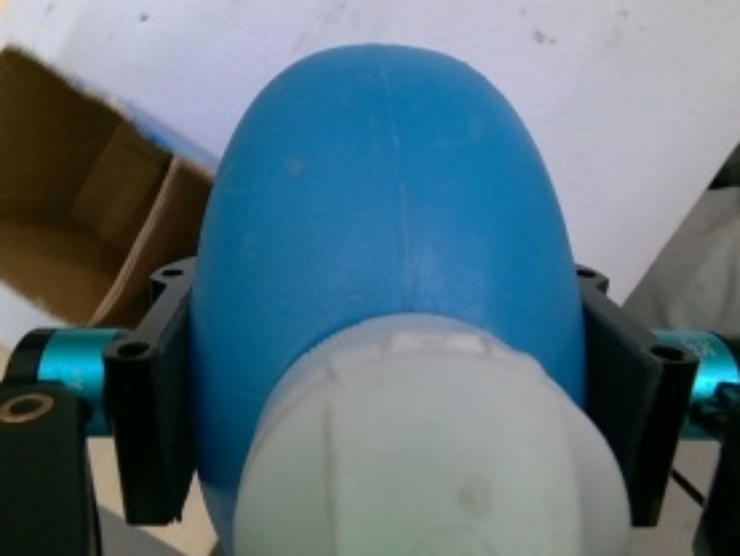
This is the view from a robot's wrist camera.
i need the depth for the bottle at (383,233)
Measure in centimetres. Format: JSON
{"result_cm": 8.1}

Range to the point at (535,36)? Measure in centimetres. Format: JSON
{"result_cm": 42.2}

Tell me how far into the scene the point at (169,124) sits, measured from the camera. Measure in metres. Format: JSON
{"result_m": 0.415}

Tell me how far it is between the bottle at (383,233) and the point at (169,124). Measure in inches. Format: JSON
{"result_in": 15.0}

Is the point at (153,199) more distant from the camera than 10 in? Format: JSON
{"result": true}

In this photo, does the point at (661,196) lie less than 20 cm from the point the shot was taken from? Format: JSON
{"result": false}

